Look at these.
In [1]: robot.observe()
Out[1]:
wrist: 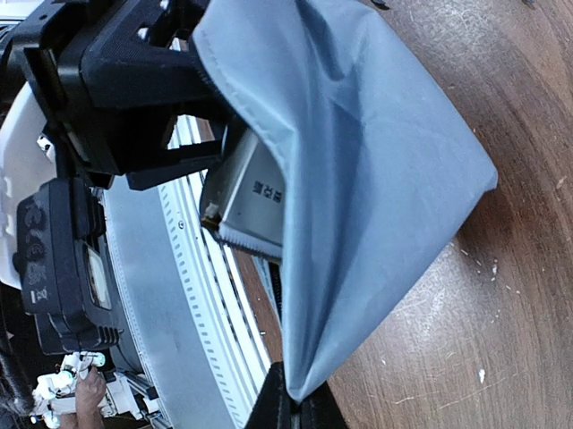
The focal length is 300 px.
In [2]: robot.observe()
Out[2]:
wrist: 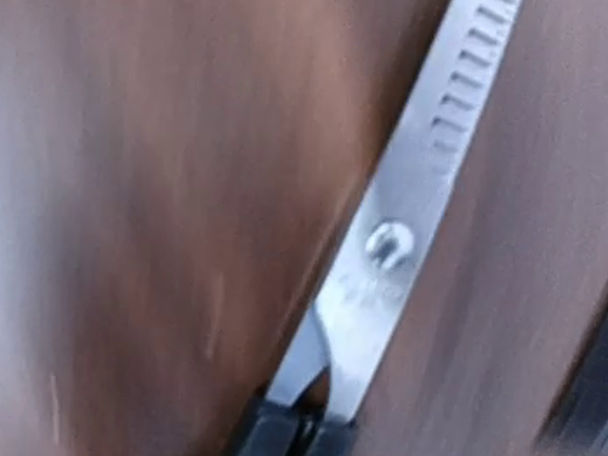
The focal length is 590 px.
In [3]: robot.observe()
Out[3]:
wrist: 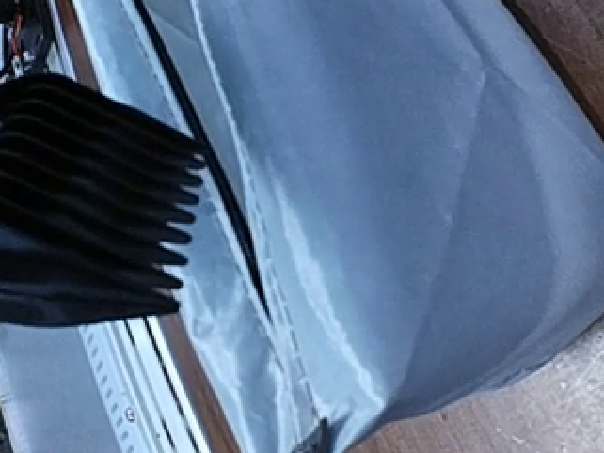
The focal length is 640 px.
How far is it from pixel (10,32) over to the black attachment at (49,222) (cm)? 58.5 cm
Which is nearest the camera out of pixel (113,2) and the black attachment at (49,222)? The black attachment at (49,222)
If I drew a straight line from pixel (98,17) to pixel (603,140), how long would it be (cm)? 13.8 cm
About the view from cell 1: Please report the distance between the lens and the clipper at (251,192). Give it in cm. 8.7 cm
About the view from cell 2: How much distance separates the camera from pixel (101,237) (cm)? 6.3 cm
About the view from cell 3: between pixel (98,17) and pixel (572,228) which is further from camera Pixel (98,17)
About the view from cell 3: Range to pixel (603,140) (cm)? 15.6 cm
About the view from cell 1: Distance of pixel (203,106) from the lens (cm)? 15.3 cm
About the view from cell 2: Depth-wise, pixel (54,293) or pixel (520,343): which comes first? Pixel (54,293)
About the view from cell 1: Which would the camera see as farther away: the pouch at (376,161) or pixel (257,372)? Pixel (257,372)
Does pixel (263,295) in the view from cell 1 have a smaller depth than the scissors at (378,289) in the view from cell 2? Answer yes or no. No
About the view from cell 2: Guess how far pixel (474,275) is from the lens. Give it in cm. 7.7 cm
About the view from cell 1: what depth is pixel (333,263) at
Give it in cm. 7.3 cm
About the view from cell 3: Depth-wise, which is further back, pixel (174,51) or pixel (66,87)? Pixel (174,51)
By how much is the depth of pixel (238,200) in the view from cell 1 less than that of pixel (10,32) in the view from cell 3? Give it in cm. 49.2 cm
